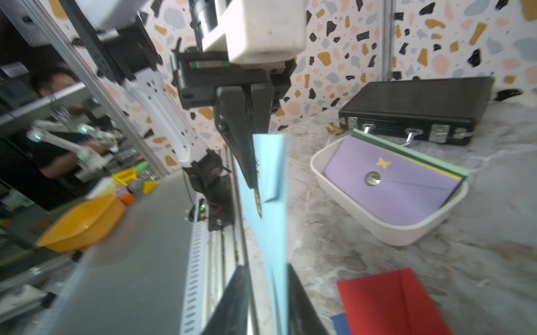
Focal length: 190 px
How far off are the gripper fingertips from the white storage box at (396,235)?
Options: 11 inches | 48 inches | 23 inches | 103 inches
11 inches
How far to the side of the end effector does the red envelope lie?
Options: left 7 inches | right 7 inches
right 7 inches
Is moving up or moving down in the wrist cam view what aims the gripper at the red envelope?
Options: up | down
down
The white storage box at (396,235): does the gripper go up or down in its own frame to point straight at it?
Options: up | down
down
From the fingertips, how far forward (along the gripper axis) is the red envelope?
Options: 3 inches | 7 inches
3 inches
